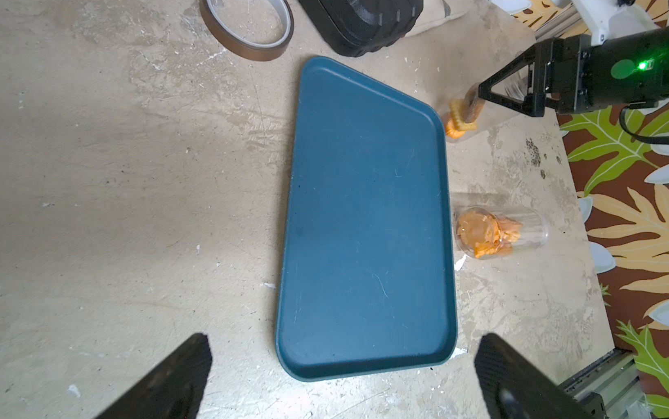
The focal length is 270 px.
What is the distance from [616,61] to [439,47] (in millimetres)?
263

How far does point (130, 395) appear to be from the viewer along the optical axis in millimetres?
71

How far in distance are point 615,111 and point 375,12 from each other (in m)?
0.67

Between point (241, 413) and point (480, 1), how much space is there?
761 millimetres

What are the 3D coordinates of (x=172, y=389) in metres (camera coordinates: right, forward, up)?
(-0.044, 0.079, -0.046)

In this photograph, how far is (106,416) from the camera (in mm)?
66

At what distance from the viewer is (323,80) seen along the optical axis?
1.023ft

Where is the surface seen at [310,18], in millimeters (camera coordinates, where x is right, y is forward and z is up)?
(-28, 317, 213)

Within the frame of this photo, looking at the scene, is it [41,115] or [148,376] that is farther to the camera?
[41,115]

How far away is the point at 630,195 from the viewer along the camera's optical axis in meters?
0.57

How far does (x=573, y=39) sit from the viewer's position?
238 mm

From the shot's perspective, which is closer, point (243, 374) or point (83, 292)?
point (83, 292)

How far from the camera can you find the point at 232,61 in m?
0.27

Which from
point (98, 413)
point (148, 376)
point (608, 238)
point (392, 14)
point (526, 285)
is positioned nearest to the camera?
point (148, 376)

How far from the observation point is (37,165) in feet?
0.62

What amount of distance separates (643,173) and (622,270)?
0.659ft

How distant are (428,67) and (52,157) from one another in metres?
0.45

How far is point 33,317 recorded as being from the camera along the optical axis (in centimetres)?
17.9

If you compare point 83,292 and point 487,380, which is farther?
point 83,292

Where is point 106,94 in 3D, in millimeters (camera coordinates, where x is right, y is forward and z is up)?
(-176, 215, 84)

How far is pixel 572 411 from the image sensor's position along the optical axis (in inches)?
2.45

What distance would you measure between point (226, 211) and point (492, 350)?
214 mm

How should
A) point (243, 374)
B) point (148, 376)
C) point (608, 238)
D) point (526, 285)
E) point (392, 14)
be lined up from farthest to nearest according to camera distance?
point (608, 238) > point (526, 285) > point (392, 14) > point (243, 374) > point (148, 376)
